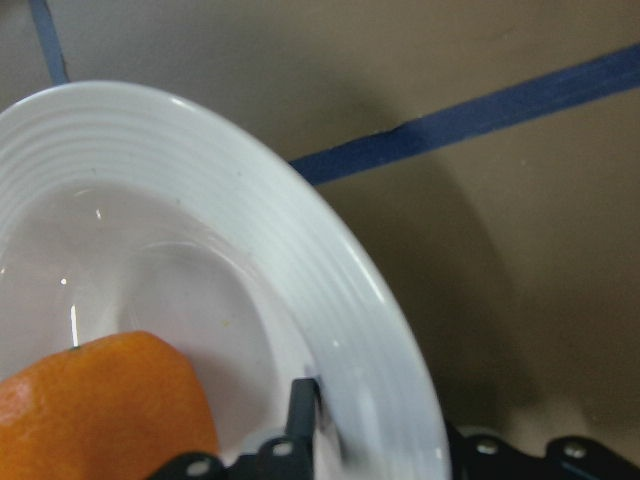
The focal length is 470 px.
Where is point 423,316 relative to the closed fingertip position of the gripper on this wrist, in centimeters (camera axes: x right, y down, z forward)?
(1.9, -3.4, -1.9)

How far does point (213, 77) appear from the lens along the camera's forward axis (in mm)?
158

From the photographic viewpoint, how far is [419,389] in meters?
0.107

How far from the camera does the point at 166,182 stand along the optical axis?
0.428 feet

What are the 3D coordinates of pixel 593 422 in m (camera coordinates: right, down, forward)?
(0.076, 0.051, 0.129)

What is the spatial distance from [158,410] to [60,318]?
2.77 inches

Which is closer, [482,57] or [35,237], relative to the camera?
[482,57]

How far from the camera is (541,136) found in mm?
121

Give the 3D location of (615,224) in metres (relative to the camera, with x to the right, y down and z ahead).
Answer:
(0.075, -0.004, 0.118)

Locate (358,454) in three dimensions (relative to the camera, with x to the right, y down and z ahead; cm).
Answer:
(0.9, 5.4, 11.6)

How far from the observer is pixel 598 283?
12.2 centimetres

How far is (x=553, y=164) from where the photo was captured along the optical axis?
12.1cm

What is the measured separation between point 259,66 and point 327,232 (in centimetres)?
7.0

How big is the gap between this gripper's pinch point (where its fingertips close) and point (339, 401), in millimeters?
48

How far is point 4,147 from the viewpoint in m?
0.148

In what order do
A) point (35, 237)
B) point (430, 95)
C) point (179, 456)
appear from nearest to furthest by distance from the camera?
point (179, 456) → point (430, 95) → point (35, 237)

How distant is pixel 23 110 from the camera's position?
13.8 cm

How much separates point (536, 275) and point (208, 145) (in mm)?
95

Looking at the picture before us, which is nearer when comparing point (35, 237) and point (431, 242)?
point (431, 242)

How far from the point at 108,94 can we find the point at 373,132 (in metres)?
0.076

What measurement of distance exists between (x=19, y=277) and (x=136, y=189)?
74mm

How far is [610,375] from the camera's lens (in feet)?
0.410

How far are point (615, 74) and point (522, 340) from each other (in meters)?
0.073

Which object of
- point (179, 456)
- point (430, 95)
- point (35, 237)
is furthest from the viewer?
point (35, 237)

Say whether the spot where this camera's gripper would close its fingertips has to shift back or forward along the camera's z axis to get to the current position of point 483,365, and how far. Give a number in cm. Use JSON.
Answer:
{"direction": "back", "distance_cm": 2.3}

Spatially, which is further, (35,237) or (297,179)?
(35,237)

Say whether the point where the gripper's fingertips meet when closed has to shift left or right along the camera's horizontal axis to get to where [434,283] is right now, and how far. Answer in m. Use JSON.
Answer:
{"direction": "right", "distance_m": 0.022}
